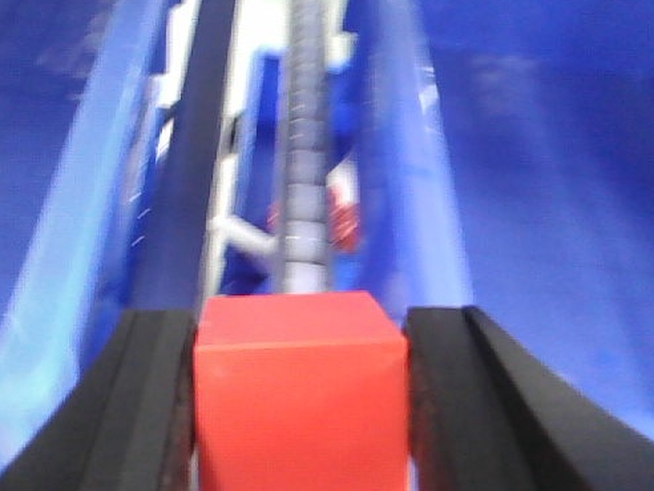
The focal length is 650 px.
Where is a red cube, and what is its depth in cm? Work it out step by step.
Position in the image: (303, 401)
Edge pixels: (198, 406), (407, 402)
Span in pixels = sqrt((407 - 198)^2 + (406 - 402)^2) = 209 px
True span ≈ 3.2 cm
Distance from the camera = focal length * true span / span in pixels = 650 * 3.2 / 209 = 10.0 cm
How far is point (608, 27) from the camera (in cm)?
62.5
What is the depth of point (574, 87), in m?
0.637
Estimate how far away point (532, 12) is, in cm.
61.6
